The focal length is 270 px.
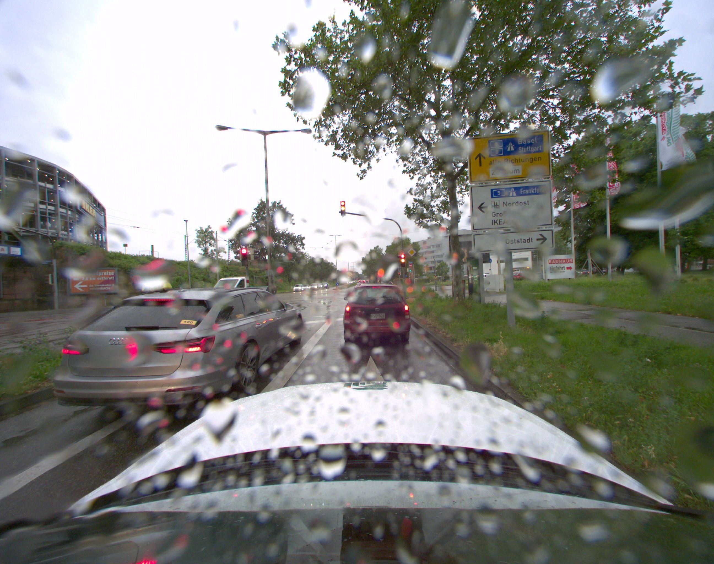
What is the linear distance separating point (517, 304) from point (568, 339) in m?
8.31

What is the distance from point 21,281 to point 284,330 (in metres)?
38.5

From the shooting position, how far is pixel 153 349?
287 cm

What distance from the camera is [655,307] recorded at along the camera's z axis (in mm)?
8906

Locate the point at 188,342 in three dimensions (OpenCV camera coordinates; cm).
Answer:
(-193, 68, 298)

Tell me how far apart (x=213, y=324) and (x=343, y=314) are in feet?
10.9

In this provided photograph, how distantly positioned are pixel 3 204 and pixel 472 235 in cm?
8287

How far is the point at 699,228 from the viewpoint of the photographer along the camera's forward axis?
7832 mm

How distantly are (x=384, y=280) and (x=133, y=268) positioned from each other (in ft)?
124

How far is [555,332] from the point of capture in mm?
6064

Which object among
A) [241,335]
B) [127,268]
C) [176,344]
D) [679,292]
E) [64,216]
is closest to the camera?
[176,344]

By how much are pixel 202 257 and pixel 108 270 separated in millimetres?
16057

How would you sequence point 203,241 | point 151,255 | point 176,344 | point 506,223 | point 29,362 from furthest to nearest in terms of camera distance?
point 203,241 → point 151,255 → point 506,223 → point 29,362 → point 176,344

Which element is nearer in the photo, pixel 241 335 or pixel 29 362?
pixel 241 335

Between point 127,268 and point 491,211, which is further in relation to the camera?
point 127,268

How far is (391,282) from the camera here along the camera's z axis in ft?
20.4

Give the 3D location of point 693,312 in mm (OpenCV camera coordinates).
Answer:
(9833, 950, 7925)

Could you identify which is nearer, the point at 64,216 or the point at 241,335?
the point at 241,335

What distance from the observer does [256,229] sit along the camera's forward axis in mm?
64989

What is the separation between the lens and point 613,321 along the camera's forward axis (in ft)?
25.0

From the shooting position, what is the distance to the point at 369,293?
625 cm

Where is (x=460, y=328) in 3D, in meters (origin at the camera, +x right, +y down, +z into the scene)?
(2.55, 1.23, 6.94)

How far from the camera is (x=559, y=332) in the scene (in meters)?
6.13
